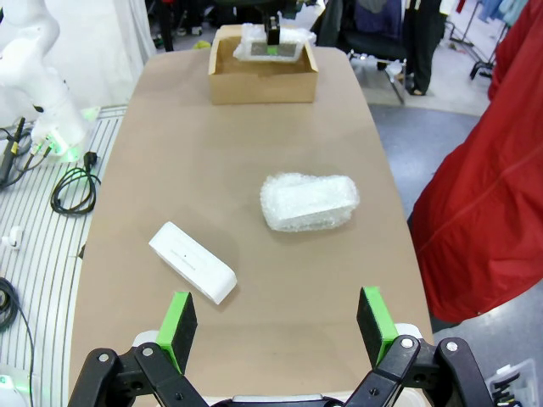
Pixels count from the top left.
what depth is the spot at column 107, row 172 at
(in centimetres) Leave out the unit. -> 58.5
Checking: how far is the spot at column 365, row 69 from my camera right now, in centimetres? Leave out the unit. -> 233.9
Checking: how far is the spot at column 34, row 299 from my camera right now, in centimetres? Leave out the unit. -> 56.0
